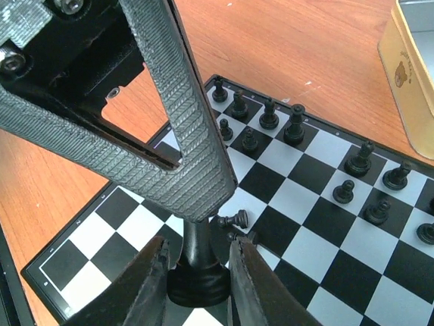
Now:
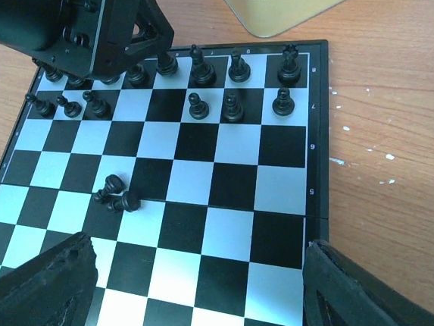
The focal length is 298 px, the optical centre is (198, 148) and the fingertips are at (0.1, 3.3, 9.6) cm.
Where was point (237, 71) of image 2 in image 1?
[394, 179]
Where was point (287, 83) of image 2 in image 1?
out of view
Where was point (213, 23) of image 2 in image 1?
[377, 119]
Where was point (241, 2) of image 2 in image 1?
[421, 118]
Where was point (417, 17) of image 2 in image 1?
out of view
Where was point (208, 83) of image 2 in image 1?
[358, 174]
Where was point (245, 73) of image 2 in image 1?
[400, 185]
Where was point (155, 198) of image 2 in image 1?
[272, 250]
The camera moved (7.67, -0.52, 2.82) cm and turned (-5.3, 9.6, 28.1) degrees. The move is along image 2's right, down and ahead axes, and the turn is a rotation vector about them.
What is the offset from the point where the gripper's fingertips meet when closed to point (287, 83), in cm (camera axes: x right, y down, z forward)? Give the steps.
In image 1: out of view, so can't triangulate
Depth ~ 22.7 cm
Right of the camera = (x - centre x) * depth / focal length = (287 - 198) * 22.7 / 298 = 6.8 cm
Down from the camera = (y - centre y) * depth / focal length = (83 - 148) * 22.7 / 298 = -5.0 cm
Offset = (right, down, depth) - fingertips = (6.8, -5.0, 22.7) - (0.1, 3.3, 9.6) = (6.7, -8.3, 13.1) cm
Would closing now pinch that exact spot? no
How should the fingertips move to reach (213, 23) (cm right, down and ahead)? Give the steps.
In image 1: (377, 119)
Lens distortion: small
With the camera's turn undone = (377, 119) rotated by (5.3, -9.6, -28.1) degrees = (282, 29)
Parallax in x = 282 - 213 = 69 px
Pixels from centre = 282 - 198 = 84 px
Depth = (focal length * move right - pixels from centre * move ahead) / parallax = (298 * 7.67 - 84 * 2.82) / 69 = (2285.66 - 236.88) / 69 = 2048.78 / 69 = 29.7 cm
Right of the camera ~ 1.6 cm
Down from the camera ~ -12.6 cm
Offset = (right, down, depth) - fingertips = (1.6, -12.6, 29.7) - (0.1, 3.3, 9.6) = (1.5, -15.9, 20.1) cm
Would closing now pinch that exact spot? no
